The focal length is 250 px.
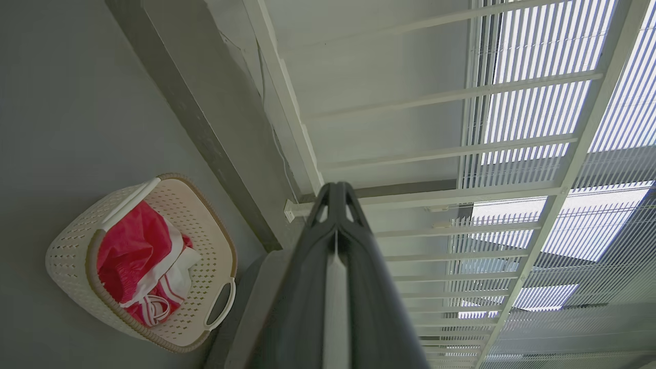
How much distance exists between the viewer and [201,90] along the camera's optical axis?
61.6 centimetres

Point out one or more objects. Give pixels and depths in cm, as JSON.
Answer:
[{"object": "basket", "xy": [66, 256], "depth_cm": 31.3}]

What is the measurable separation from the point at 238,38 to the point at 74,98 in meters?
0.520

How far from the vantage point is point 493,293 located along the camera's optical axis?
50.07 inches

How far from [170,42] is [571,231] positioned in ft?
5.688

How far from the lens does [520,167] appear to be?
0.908 m

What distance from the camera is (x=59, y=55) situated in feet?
1.263

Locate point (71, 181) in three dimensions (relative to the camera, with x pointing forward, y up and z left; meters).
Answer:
(0.390, -0.008, 0.419)

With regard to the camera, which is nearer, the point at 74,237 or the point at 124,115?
the point at 74,237

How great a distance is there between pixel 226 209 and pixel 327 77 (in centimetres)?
58.2

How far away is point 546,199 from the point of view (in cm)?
87.3

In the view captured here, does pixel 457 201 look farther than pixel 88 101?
Yes

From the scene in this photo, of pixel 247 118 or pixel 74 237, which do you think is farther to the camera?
pixel 247 118

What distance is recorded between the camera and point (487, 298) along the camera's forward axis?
132.5 centimetres

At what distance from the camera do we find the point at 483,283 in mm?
1275

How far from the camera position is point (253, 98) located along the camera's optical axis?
34.64 inches

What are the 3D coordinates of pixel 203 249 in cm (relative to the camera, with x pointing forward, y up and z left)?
(55.7, -16.5, 27.8)

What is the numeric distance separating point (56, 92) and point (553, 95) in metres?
1.222
